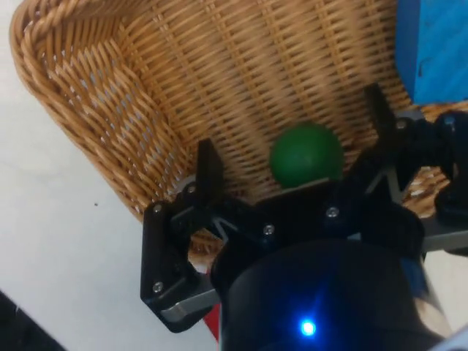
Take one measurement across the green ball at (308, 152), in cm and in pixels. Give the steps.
Actual size ≈ 4.2 cm
Opposite edges: (269, 161), (341, 146)
Size in pixels = √((341 − 269)² + (161 − 146)²) = 74 px
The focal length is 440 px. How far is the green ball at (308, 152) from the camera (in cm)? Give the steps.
Distance = focal length × actual size / size in pixels = 440 × 4.2 / 74 = 25.0 cm
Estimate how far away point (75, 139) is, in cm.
24.2
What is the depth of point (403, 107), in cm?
26.2
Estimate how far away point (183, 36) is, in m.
0.255
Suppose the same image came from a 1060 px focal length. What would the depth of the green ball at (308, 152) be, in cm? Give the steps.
Distance = focal length × actual size / size in pixels = 1060 × 4.2 / 74 = 60.2 cm
